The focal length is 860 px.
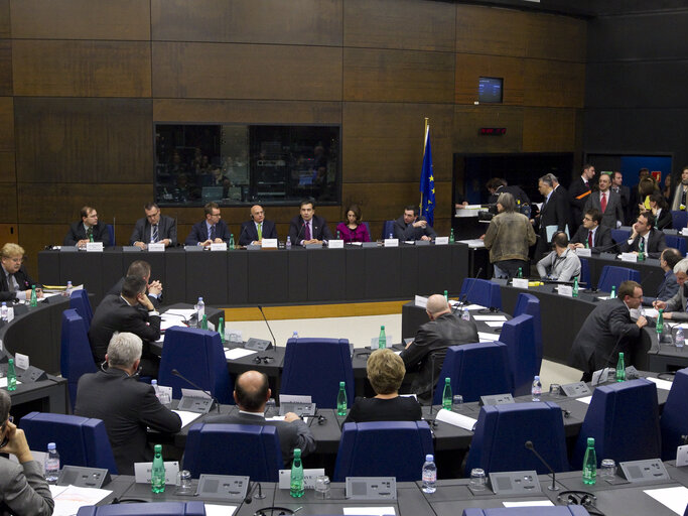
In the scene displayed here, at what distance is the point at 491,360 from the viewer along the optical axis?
5.64m

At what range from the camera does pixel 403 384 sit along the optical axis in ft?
21.5

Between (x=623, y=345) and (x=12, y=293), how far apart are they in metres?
5.32

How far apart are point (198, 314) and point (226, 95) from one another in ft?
16.5

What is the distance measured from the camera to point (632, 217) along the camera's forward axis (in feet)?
42.9

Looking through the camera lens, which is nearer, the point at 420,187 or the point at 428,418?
the point at 428,418

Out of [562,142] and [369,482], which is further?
[562,142]

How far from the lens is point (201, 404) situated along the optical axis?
16.6 feet

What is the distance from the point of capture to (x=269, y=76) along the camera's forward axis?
1177 centimetres

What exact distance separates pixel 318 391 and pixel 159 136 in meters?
6.73

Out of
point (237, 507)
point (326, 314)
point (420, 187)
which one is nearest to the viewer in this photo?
point (237, 507)

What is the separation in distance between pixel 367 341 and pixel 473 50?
5.53 meters

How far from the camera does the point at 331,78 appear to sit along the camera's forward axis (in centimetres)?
1203

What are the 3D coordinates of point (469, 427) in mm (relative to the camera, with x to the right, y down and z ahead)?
(689, 929, 4718)

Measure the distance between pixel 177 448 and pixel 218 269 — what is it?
5080 mm

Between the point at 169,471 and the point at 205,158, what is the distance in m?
8.36

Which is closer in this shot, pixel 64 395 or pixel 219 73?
pixel 64 395

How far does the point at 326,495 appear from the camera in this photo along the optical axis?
3.76m

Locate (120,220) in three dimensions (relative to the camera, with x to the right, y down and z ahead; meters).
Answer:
(-3.02, -0.51, 11.72)

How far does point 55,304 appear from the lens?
8.04 m

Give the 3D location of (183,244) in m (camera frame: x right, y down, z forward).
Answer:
(-2.01, -0.17, 10.84)

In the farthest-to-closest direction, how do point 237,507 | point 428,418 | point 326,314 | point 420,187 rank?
point 420,187 > point 326,314 > point 428,418 > point 237,507

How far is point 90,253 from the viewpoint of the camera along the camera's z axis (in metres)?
9.61
